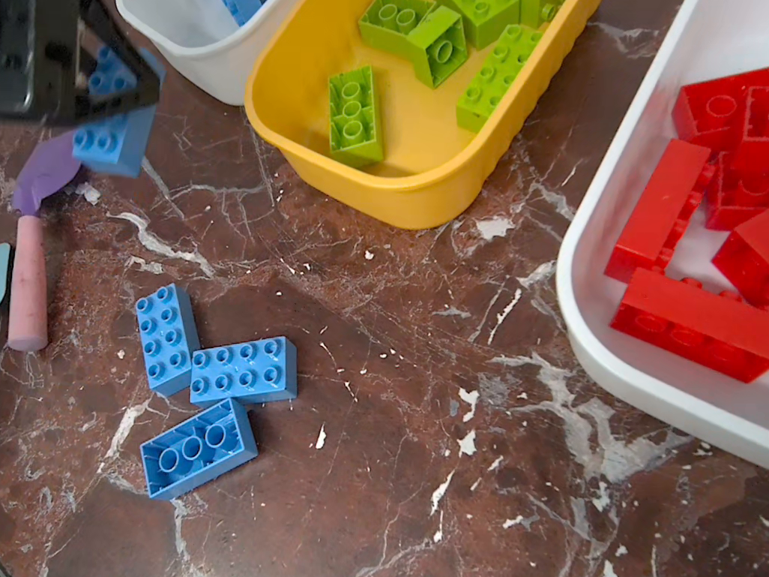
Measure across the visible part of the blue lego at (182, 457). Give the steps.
Physical span ≈ 7.1 cm
Edges: (145, 476), (249, 424)
Apparent span = √((249 − 145)² + (476 − 424)²) = 116 px
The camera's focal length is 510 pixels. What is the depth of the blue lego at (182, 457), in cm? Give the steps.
Distance from the camera = focal length × physical span ÷ apparent span = 510 × 7.1 ÷ 116 = 31.2 cm
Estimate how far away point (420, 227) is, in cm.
30.9
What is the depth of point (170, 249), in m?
0.39
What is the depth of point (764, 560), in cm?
21.8
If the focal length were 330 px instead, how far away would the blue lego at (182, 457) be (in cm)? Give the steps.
Distance from the camera = focal length × physical span ÷ apparent span = 330 × 7.1 ÷ 116 = 20.2 cm
